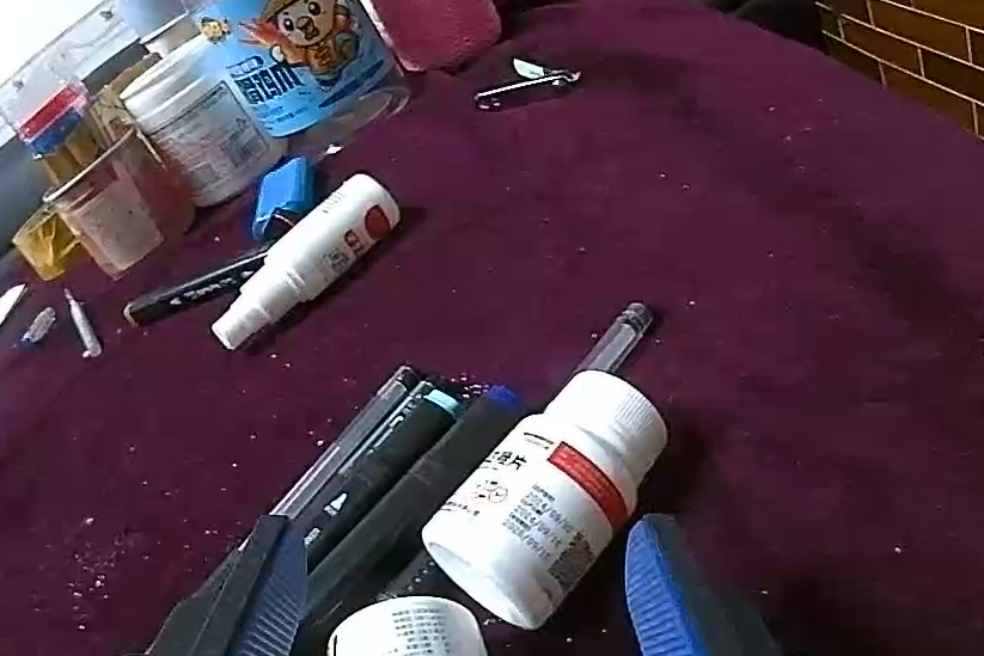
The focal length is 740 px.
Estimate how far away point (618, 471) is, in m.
0.16
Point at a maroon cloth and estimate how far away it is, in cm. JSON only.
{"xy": [973, 470], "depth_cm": 13.4}
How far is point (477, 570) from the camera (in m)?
0.15
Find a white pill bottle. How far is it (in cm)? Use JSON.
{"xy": [542, 508], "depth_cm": 15.1}
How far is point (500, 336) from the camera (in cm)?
25.1
